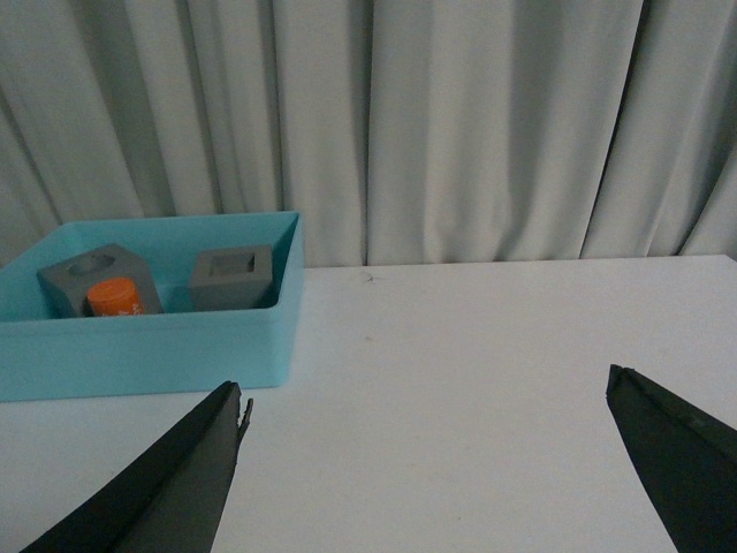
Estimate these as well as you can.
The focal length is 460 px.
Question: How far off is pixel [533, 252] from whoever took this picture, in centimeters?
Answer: About 68.6 cm.

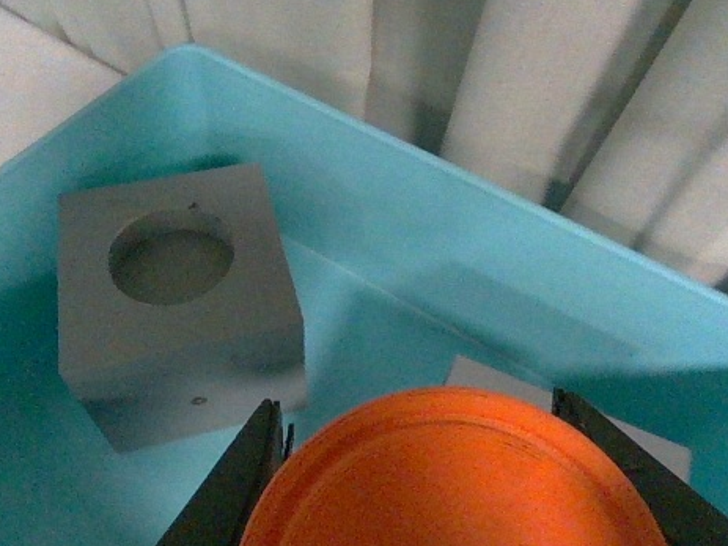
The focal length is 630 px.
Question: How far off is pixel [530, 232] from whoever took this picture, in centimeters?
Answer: About 27.0 cm.

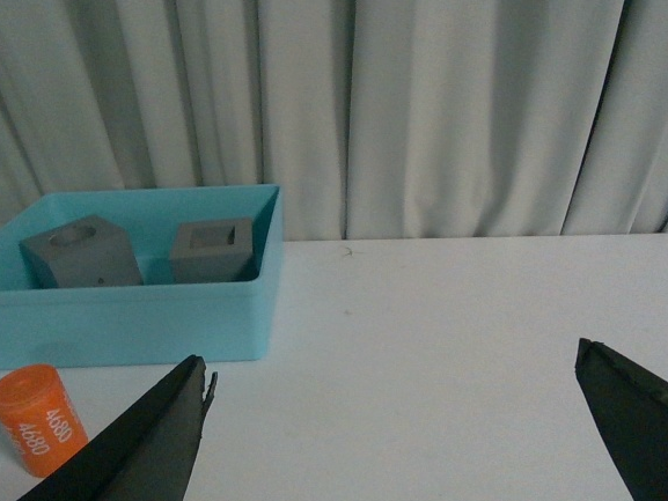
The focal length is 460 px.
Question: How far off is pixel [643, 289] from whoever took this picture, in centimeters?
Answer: About 56.3 cm.

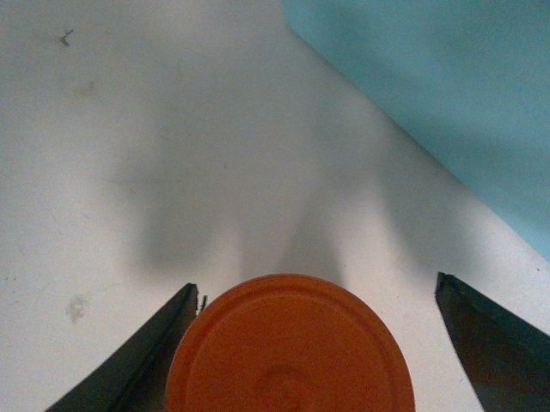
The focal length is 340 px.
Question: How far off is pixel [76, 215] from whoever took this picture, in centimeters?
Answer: About 15.8 cm.

